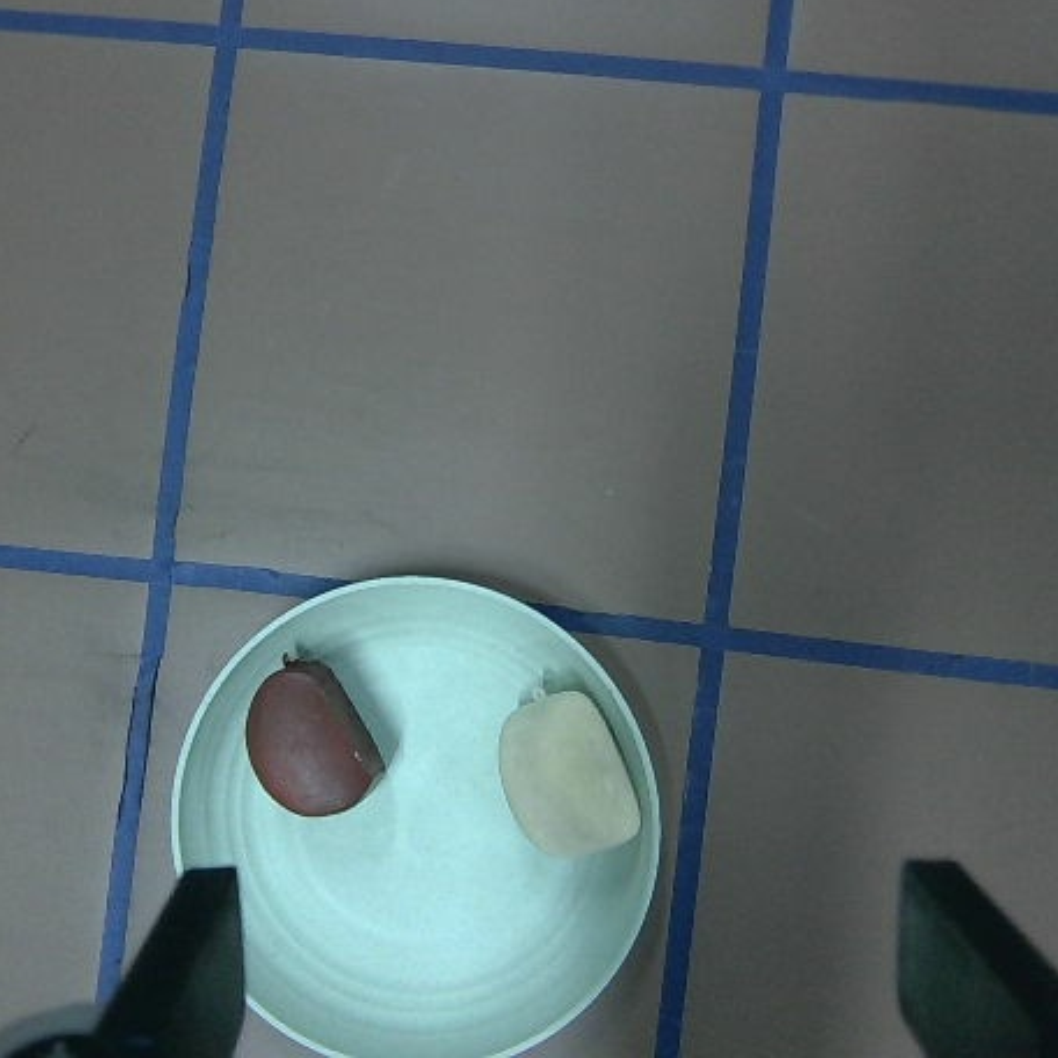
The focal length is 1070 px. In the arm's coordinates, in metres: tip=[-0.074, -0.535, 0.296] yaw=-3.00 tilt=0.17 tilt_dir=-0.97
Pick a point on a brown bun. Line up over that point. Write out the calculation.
Brown bun: pixel (309, 738)
Spot straight below the gripper: (565, 675)
Gap right in the picture ≈ -0.102 m
Gap up in the picture ≈ -0.022 m
Picture right, in the arm's axes = (cos(yaw), sin(yaw)) = (cos(-3.00), sin(-3.00)) = (-0.990, -0.141)
Picture up, in the arm's axes = (-sin(yaw), cos(yaw)) = (0.141, -0.990)
Move = gap right · picture right + gap up · picture up = -0.102 · (-0.990, -0.141) + (-0.022) · (0.141, -0.990) = (0.098, 0.036) m
New position = tip + move = (-0.074, -0.535) + (0.098, 0.036) = (0.024, -0.499) m
Distance to move = √(0.098² + 0.036²) = 0.104 m
Lined up to begin with (within 0.02 m)? 0.104 ≥ 0.02, so no
